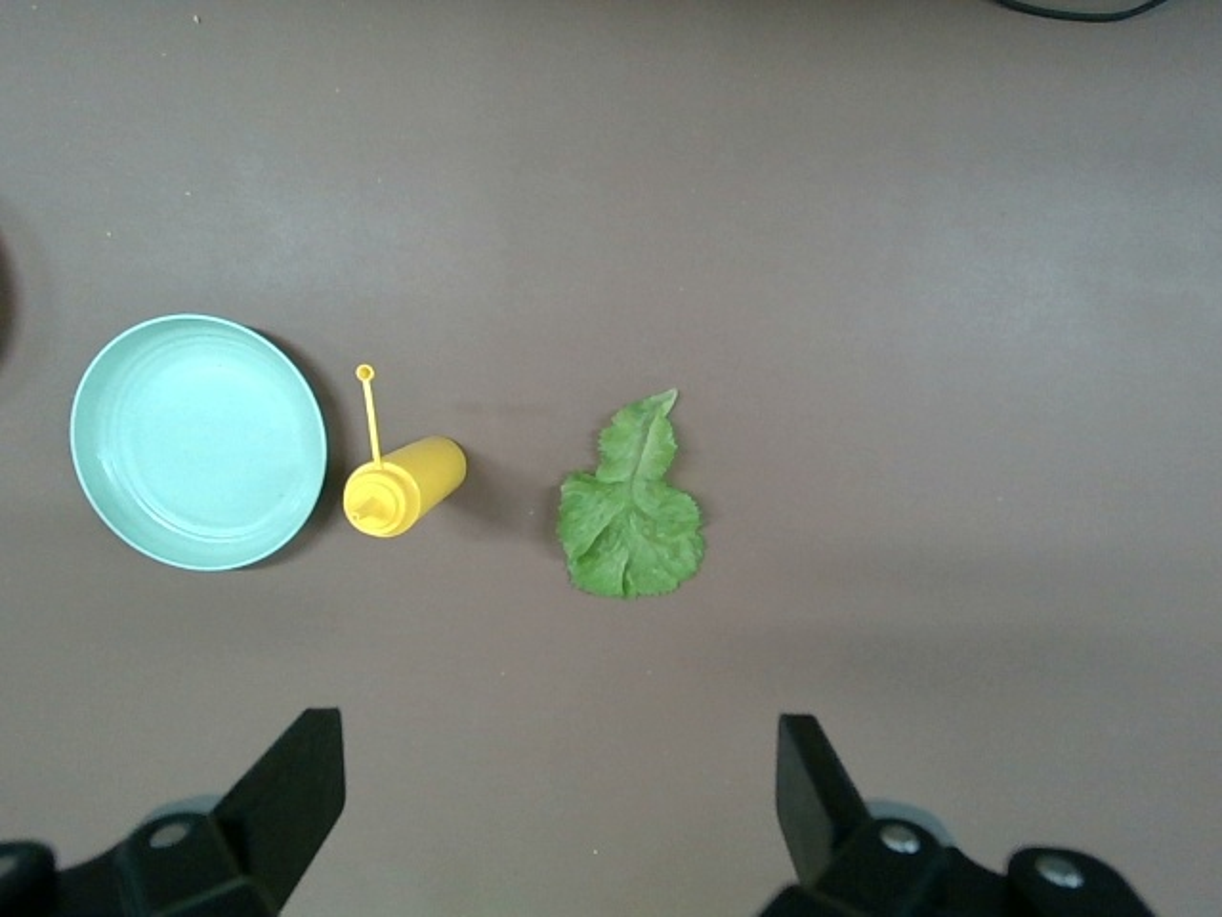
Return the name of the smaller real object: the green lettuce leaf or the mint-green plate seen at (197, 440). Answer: The green lettuce leaf.
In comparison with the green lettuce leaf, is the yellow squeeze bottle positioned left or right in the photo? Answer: Left.
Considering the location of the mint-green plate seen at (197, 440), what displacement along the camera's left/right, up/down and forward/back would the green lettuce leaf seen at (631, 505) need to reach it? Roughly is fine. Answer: Left by 345mm / up by 51mm / forward by 4mm.
